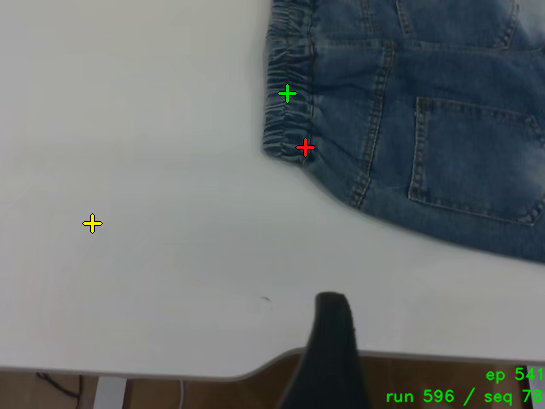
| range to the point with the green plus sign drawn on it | 18.2 inches |
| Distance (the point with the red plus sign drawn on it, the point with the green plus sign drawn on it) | 2.1 inches |
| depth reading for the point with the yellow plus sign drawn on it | 16.2 inches |
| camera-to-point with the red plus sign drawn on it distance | 17.6 inches |
